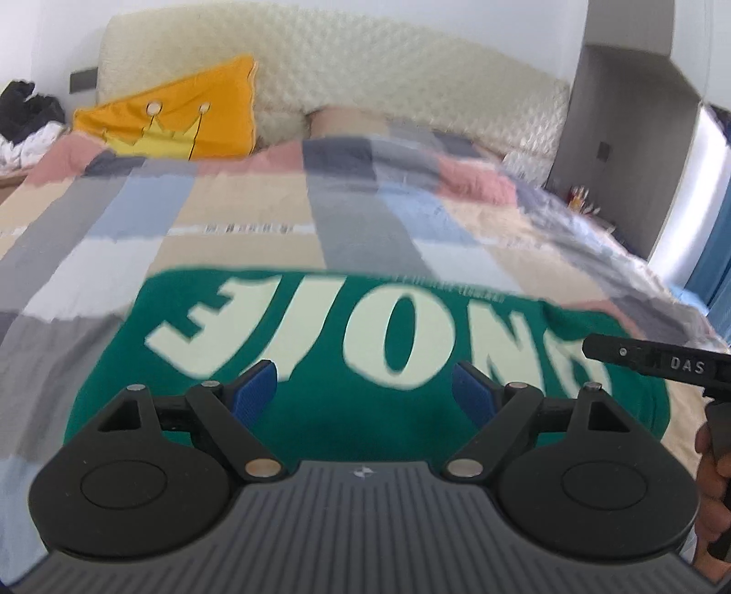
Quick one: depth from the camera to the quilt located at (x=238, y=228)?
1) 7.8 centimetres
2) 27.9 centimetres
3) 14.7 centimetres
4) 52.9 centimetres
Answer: 4) 52.9 centimetres
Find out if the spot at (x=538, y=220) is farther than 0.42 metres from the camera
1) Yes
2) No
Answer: 1) Yes
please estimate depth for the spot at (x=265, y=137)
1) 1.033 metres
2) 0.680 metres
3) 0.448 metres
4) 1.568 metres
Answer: 1) 1.033 metres
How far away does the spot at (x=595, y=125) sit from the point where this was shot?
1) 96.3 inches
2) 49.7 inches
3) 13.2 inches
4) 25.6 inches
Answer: 2) 49.7 inches
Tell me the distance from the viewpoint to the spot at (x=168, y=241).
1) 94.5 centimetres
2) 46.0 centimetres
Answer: 2) 46.0 centimetres
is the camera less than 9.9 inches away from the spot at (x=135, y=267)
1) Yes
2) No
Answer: 2) No
